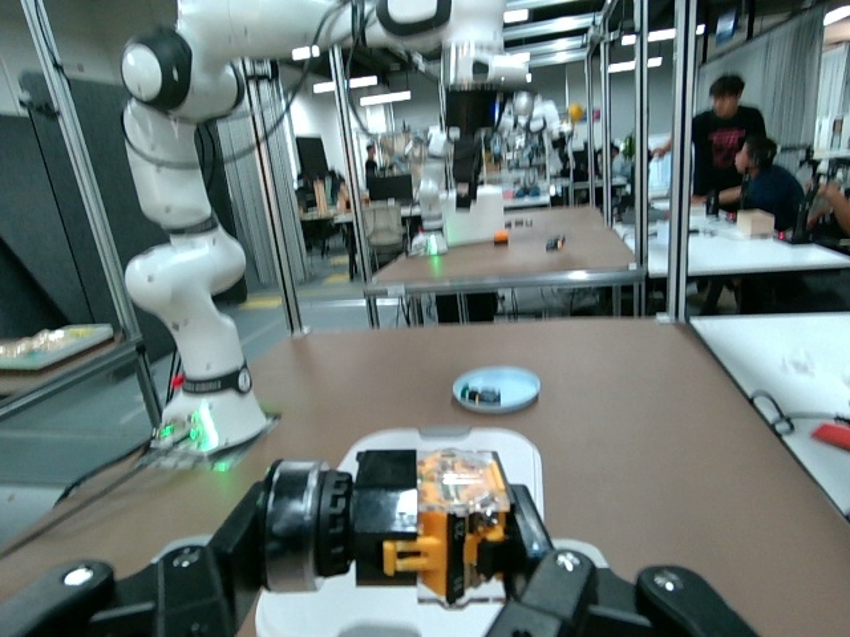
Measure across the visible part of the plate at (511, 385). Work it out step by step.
Real span: about 17.7 cm
Edges: (453, 390), (538, 390)
Apparent span = 538 - 453 = 85 px
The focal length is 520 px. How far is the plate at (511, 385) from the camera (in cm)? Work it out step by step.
Depth = focal length * real span / apparent span = 520 * 17.7 / 85 = 108.3 cm
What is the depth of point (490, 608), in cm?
37.8
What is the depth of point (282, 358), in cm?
145.7
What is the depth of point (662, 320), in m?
1.428
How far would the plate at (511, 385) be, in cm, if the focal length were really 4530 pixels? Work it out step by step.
Depth = focal length * real span / apparent span = 4530 * 17.7 / 85 = 943.3 cm
